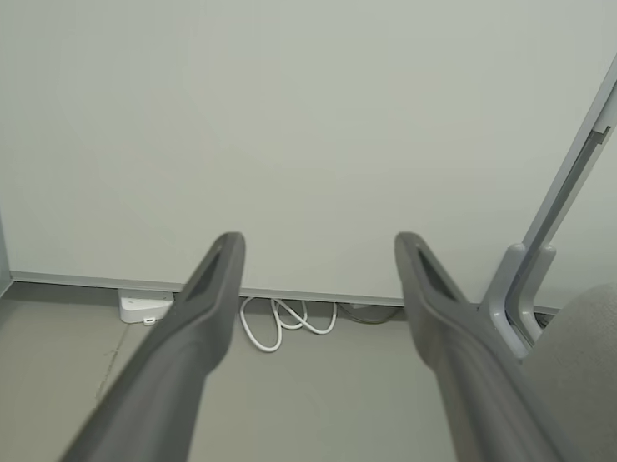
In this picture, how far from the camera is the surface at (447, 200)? ~73.2 centimetres
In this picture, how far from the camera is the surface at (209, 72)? ~57.7 centimetres
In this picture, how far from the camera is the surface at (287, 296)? ~80.6 centimetres
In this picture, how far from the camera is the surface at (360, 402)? ~70.6 centimetres
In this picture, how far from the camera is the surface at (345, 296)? ~82.5 centimetres
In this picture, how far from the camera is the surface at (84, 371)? ~66.4 centimetres
